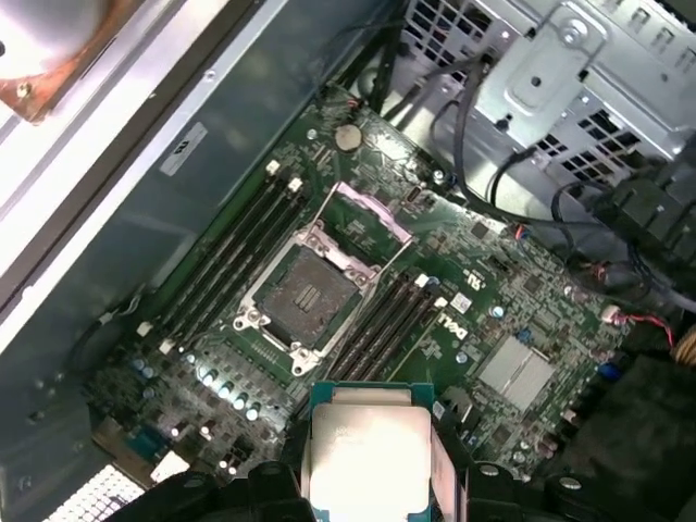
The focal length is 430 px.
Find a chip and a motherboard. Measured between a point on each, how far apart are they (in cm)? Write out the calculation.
Chip: at (312, 290), depth: about 32.3 cm
Motherboard: at (344, 266), depth: about 32.1 cm
Difference in the image plane: about 3.0 cm
Depth difference = 32.3 - 32.1 = 0.2 cm
Total distance = sqrt(difference in the image plane^2 + depth difference^2) = sqrt(3.0^2 + 0.2^2) = 3.0 cm
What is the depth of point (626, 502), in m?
0.10
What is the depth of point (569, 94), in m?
0.25
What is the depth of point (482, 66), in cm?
26.9
